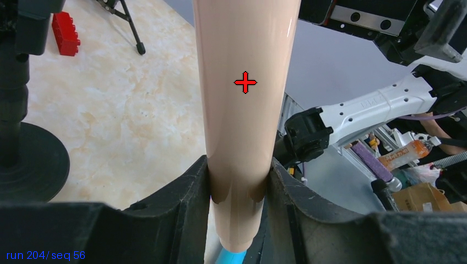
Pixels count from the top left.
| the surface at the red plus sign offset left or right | 3 mm right. |
